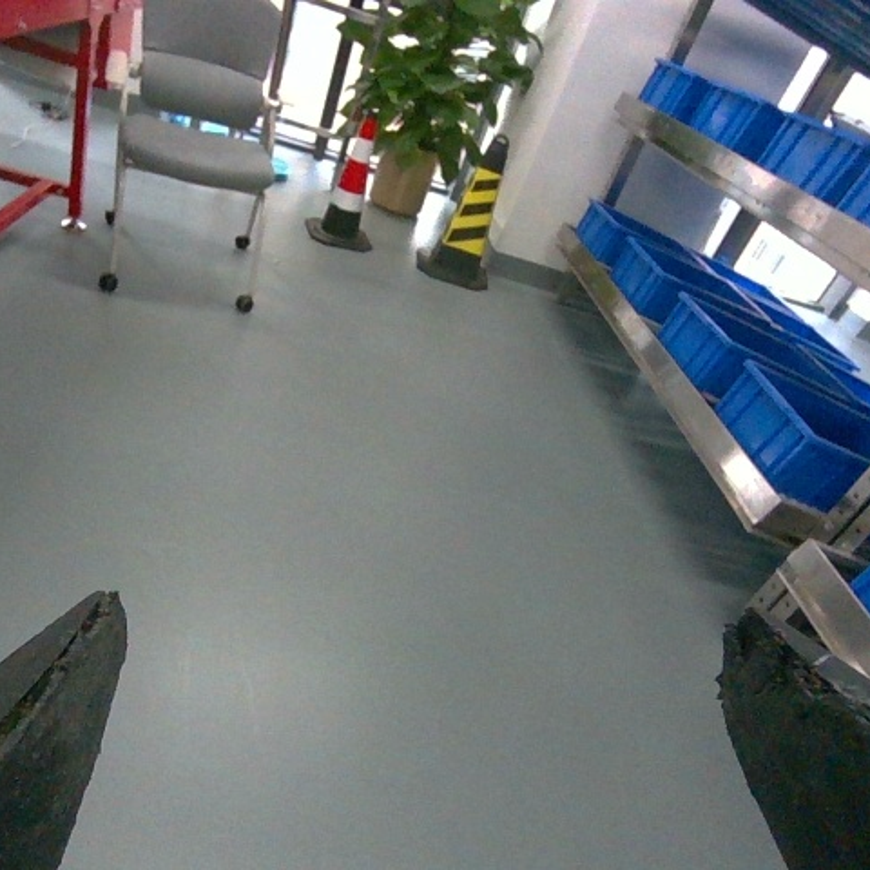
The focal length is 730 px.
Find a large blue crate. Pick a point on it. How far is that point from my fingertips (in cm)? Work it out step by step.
Where the fingertips would meet: pixel (421, 612), depth ~ 10.1 cm
Large blue crate: pixel (809, 443), depth ~ 165.3 cm
Forward = object depth - fingertip depth = 165.3 - 10.1 = 155.2 cm
Right of the fingertips ~ 102.9 cm
Down from the fingertips ~ -3.5 cm
Total distance = sqrt(forward**2 + right**2 + down**2) = sqrt(155.2**2 + 102.9**2 + (-3.5)**2) = 186.2 cm
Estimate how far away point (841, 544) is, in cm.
160.2
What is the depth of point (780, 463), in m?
1.712
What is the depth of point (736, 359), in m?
2.003
